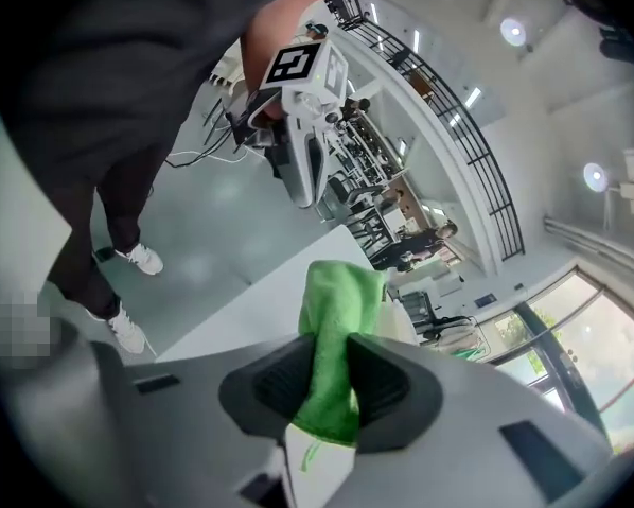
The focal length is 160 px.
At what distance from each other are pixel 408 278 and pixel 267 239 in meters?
4.462

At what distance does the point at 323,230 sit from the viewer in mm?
2329

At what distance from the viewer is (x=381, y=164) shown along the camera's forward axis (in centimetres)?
325.5

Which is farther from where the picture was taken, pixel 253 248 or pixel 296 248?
pixel 296 248

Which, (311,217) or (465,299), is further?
(465,299)

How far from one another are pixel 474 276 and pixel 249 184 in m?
5.263

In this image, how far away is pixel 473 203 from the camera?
2.448 m

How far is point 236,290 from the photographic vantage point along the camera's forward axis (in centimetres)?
105.8

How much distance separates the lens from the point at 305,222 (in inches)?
80.74

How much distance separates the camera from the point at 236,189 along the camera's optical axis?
1370 mm

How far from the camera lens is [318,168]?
19.6 cm

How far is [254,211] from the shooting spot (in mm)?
1450

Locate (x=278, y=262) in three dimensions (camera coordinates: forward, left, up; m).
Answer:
(1.447, 0.354, -0.077)

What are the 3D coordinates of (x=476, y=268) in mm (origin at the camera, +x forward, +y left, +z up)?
(3200, -4404, -415)

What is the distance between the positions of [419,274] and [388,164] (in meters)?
3.226

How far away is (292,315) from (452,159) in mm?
4119

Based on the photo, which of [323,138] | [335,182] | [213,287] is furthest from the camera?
[335,182]

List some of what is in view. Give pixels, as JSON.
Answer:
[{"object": "cloth", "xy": [335, 301]}]
